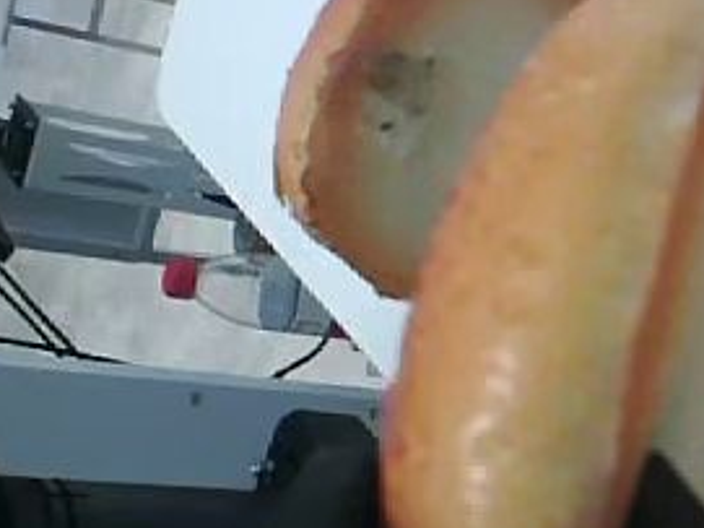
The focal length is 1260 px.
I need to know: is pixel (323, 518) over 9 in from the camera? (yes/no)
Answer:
no
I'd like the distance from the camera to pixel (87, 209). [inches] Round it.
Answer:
58 in
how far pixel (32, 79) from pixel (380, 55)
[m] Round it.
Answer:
3.31 m
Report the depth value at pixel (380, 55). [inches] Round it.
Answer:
11 in
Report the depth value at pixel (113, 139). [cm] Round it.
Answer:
128 cm
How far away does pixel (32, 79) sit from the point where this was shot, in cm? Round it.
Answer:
346 cm
